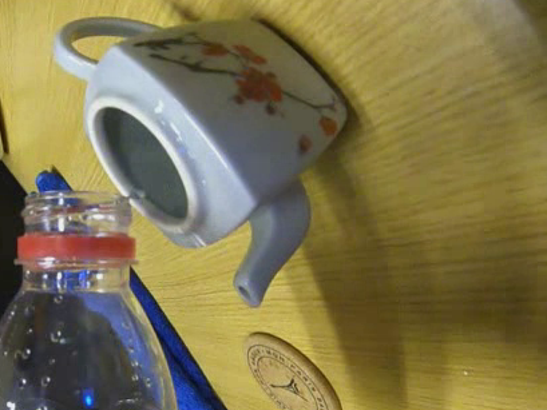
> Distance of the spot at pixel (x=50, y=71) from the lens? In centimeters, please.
29.4 centimeters
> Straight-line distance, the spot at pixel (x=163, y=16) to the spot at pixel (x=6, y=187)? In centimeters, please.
49.6 centimeters
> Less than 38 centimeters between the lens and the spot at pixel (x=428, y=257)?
yes
